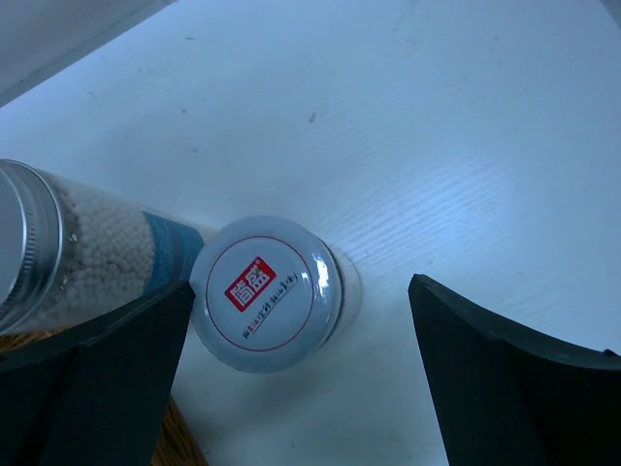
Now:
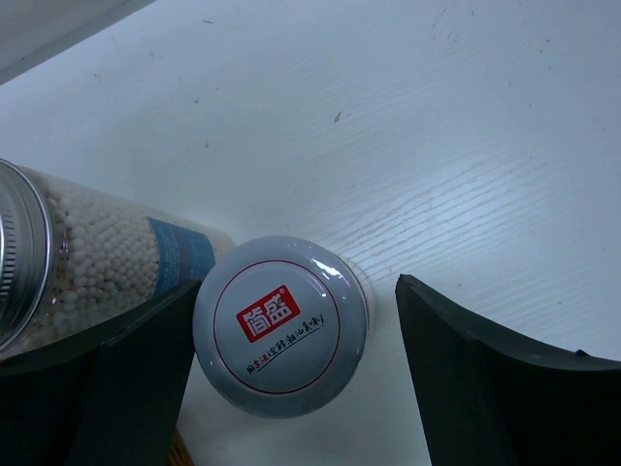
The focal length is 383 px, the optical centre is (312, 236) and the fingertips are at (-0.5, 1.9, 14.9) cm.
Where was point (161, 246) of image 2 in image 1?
[156, 236]
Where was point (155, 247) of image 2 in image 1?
[150, 236]
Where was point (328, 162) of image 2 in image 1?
[306, 159]
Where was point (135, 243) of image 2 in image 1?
[133, 232]
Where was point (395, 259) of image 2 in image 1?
[370, 243]
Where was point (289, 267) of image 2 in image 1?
[267, 241]
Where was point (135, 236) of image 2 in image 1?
[132, 226]
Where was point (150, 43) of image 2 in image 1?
[138, 60]
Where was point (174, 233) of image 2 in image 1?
[167, 226]
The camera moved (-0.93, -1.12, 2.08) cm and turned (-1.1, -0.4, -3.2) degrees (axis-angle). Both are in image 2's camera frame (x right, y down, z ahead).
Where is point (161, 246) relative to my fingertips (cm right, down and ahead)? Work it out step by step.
In image 1: (156, 236)
Lens distortion: small
Corrected for the turn = (156, 236) rotated by (1.1, 0.4, 3.2) degrees = (159, 220)
Parallax in y = 220 - 246 = -26 px
Pixels from centre = 220 - 236 = -16 px
Depth = (focal length * move down - pixels from centre * move ahead) / parallax = (383 * (-1.12) - (-16) * 2.08) / (-26) = (-428.96 - (-33.28)) / (-26) = -395.68 / (-26) = 15.2 cm
Right of the camera = (x - centre x) * depth / focal length = (161 - 312) * 15.2 / 383 = -6.0 cm
Down from the camera = (y - centre y) * depth / focal length = (246 - 236) * 15.2 / 383 = 0.4 cm
From the fingertips = (right, down, depth) - fingertips = (-6.0, 0.4, 15.2) - (-0.5, 1.9, 14.9) = (-5.5, -1.5, 0.3) cm
Between the fingers? no
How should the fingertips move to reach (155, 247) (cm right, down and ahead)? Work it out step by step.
In image 1: (150, 236)
Lens distortion: small
Corrected for the turn = (150, 236) rotated by (1.1, 0.4, 3.2) degrees = (154, 220)
Parallax in y = 220 - 247 = -27 px
Pixels from centre = 220 - 236 = -16 px
Depth = (focal length * move down - pixels from centre * move ahead) / parallax = (383 * (-1.12) - (-16) * 2.08) / (-27) = (-428.96 - (-33.28)) / (-27) = -395.68 / (-27) = 14.7 cm
Right of the camera = (x - centre x) * depth / focal length = (155 - 312) * 14.7 / 383 = -6.0 cm
Down from the camera = (y - centre y) * depth / focal length = (247 - 236) * 14.7 / 383 = 0.4 cm
From the fingertips = (right, down, depth) - fingertips = (-6.0, 0.4, 14.7) - (-0.5, 1.9, 14.9) = (-5.5, -1.5, -0.2) cm
Between the fingers? no
